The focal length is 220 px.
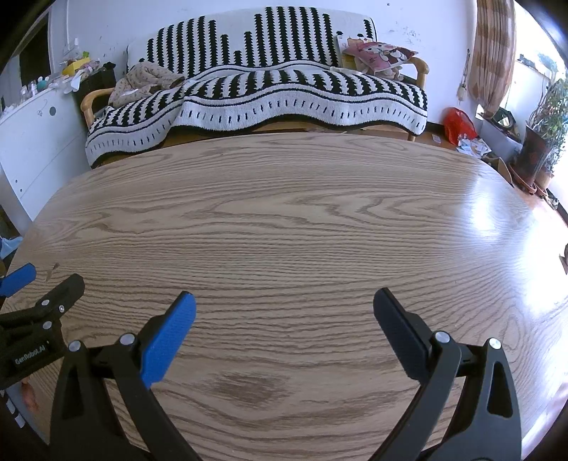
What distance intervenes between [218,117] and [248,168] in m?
0.571

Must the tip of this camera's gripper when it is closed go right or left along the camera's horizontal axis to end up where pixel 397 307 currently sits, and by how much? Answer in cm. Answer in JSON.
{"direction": "right", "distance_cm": 5.0}

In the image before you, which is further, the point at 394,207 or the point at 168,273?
the point at 394,207

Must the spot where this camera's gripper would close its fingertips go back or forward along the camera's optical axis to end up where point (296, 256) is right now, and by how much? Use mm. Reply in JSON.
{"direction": "forward", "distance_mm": 64}

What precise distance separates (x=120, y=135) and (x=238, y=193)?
0.861 metres

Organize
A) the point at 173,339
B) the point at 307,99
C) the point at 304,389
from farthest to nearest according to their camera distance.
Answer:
the point at 307,99, the point at 304,389, the point at 173,339

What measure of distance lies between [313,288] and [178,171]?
266 mm

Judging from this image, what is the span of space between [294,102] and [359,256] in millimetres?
738

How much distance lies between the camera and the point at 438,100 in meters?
1.344

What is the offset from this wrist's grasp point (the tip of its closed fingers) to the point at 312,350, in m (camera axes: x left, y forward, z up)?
(-0.018, 0.008, -0.047)

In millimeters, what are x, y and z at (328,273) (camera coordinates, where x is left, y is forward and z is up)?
(-37, 181, -34)

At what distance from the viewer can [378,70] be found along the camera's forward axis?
76.8cm

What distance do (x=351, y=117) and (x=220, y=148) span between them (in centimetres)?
65.6

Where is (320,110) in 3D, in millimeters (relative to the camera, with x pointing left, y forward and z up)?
(-137, 744, 473)

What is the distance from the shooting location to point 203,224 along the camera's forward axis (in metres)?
0.222

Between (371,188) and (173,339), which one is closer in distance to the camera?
(173,339)

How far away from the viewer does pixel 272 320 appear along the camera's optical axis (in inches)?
6.09

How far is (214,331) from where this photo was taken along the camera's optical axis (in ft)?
0.484

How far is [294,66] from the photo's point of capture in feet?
3.152

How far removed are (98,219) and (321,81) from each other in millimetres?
836

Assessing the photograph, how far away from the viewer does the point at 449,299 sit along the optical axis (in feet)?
0.501

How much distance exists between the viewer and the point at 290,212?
230 mm

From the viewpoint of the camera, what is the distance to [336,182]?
26.6 centimetres

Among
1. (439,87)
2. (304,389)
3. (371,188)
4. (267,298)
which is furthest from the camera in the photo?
(439,87)

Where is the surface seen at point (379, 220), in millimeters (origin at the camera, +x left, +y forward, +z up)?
(-102, 221, 13)

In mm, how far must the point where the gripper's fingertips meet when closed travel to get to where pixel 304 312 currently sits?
40

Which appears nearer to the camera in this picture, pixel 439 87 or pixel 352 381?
pixel 352 381
